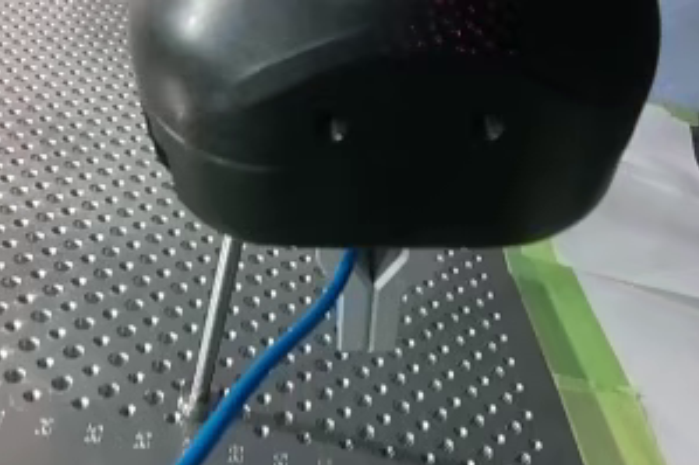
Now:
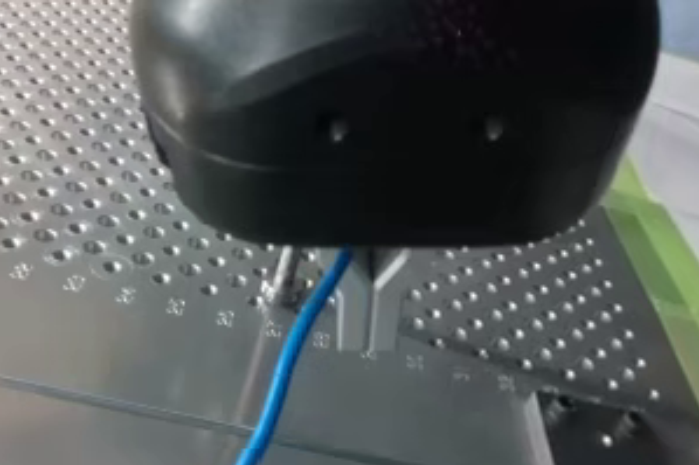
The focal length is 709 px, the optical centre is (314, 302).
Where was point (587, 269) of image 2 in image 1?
[493, 347]
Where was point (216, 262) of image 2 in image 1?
[135, 379]
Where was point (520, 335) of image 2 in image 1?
[425, 427]
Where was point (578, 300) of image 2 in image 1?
[483, 382]
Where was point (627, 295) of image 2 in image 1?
[529, 372]
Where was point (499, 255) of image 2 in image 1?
[410, 341]
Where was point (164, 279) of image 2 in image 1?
[83, 403]
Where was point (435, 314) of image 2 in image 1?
[347, 412]
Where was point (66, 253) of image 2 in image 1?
out of view
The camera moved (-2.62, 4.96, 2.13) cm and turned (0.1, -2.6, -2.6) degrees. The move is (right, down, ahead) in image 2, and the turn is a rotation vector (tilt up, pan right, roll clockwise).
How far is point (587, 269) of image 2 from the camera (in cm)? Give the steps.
Same point in image 1: (493, 347)
Lens distortion: small
Without the rotation = (493, 347) rotated by (-0.1, 2.6, 2.6) degrees = (525, 358)
Parallax in y = 358 − 269 = 89 px
Pixels from centre = 358 − 302 = 56 px
Depth = (focal length × move down − pixels from centre × move ahead) / parallax = (709 × 4.96 − 56 × 2.13) / 89 = (3516.64 − 119.28) / 89 = 3397.36 / 89 = 38.2 cm
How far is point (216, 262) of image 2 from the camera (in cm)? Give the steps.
Same point in image 1: (135, 379)
Lens distortion: small
Without the rotation = (135, 379) rotated by (-0.1, 2.6, 2.6) degrees = (166, 372)
Parallax in y = 372 − 262 = 110 px
Pixels from centre = 372 − 302 = 70 px
Depth = (focal length × move down − pixels from centre × move ahead) / parallax = (709 × 4.96 − 70 × 2.13) / 110 = (3516.64 − 149.1) / 110 = 3367.54 / 110 = 30.6 cm
